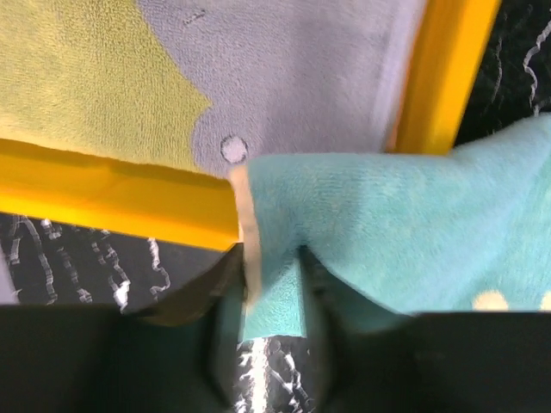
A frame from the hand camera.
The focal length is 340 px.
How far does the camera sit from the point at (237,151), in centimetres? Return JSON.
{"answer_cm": 17.3}

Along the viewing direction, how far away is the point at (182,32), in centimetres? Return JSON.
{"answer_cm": 15.7}

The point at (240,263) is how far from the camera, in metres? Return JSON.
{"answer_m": 0.118}

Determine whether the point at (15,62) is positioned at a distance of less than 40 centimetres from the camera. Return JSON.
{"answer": true}

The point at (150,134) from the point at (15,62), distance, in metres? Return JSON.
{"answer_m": 0.077}

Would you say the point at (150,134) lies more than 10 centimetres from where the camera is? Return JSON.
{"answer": true}

